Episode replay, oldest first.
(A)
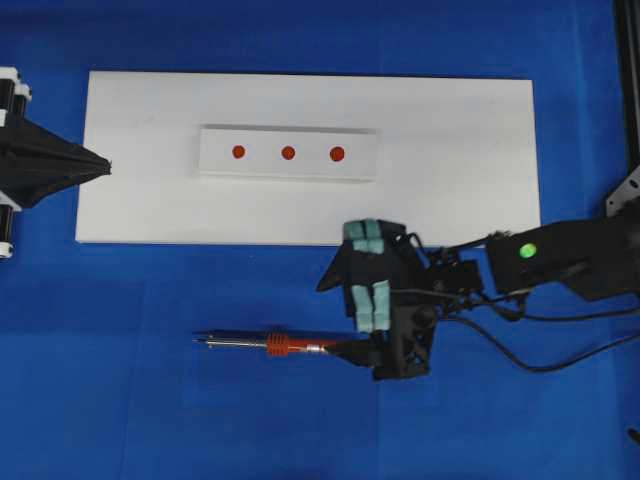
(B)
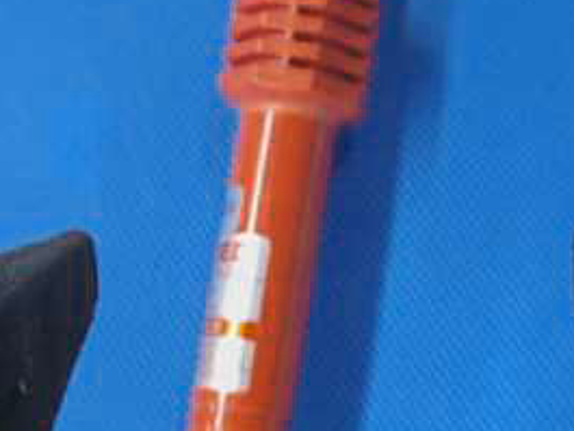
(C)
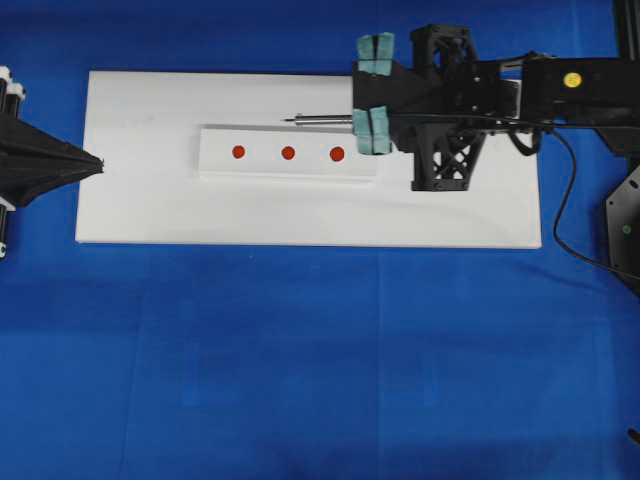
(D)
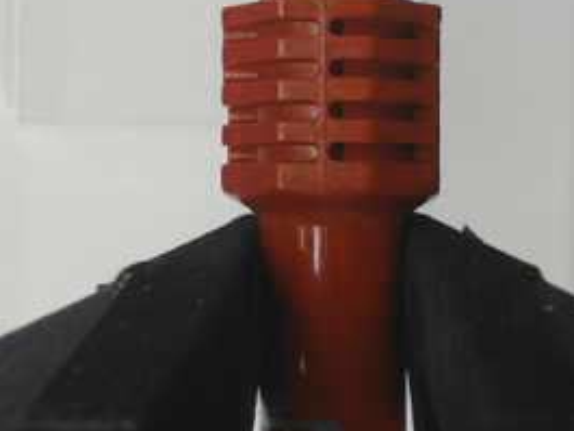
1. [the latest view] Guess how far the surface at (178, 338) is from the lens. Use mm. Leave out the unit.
104
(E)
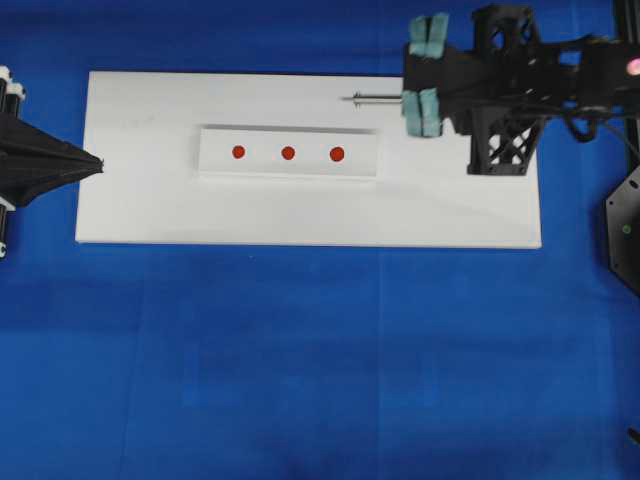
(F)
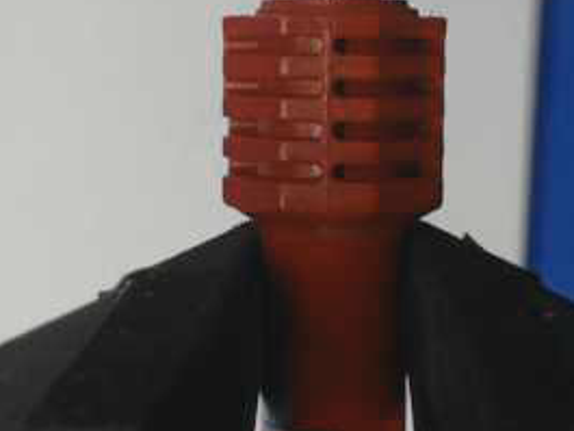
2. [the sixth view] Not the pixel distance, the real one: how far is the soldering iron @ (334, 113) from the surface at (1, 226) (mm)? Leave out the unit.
181
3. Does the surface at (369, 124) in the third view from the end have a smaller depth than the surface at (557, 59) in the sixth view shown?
yes
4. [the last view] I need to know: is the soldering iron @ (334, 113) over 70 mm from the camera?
yes
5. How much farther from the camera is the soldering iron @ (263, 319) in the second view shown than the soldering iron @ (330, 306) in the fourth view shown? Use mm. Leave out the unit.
72
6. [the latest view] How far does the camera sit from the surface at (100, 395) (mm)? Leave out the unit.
92
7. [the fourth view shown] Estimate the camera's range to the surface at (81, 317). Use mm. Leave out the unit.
111
